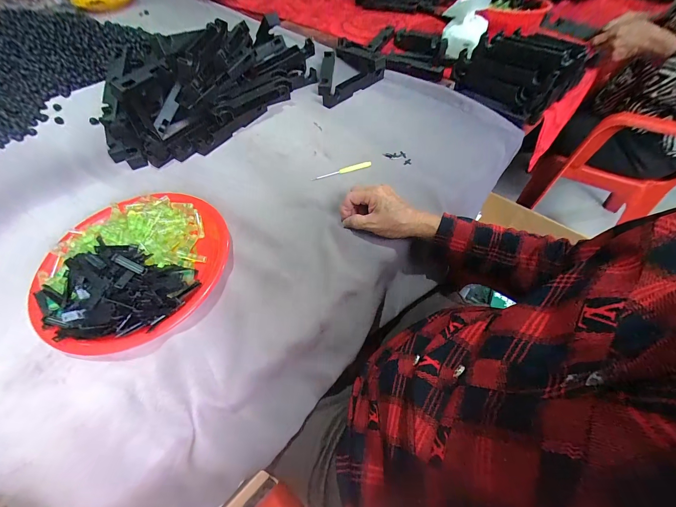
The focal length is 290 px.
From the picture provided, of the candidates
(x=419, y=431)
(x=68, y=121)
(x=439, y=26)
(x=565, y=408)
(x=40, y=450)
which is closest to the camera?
(x=565, y=408)

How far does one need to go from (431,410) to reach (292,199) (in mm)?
383

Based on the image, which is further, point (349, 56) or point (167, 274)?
point (349, 56)

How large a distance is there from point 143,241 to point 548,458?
1.623ft

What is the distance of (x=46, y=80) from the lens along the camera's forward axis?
2.477 feet

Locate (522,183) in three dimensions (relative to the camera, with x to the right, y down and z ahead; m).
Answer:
(0.677, -0.256, 1.050)

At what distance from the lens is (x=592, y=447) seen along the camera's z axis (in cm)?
13.3

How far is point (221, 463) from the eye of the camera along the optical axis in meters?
0.320

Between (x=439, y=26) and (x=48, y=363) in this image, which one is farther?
(x=439, y=26)

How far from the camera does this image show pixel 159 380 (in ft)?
1.109

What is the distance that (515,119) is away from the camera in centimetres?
58.3

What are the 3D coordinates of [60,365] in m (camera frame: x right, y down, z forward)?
(-0.338, 0.136, 0.348)

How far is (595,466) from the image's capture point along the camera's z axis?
12.9 centimetres

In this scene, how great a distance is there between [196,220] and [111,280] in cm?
14.3

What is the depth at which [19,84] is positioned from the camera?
0.734m

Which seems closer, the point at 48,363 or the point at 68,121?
the point at 48,363

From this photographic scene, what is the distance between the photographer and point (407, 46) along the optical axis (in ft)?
2.621

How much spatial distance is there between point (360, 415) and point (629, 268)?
0.299 metres

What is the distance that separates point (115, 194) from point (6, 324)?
0.826ft

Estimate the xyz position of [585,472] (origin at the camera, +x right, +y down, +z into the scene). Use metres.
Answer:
(0.113, 0.099, 0.130)

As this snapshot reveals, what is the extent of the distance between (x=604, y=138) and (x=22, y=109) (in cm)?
142.7

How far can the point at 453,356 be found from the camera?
0.286 metres

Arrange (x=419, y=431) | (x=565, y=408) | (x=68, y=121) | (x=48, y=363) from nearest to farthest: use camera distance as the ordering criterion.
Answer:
1. (x=565, y=408)
2. (x=419, y=431)
3. (x=48, y=363)
4. (x=68, y=121)
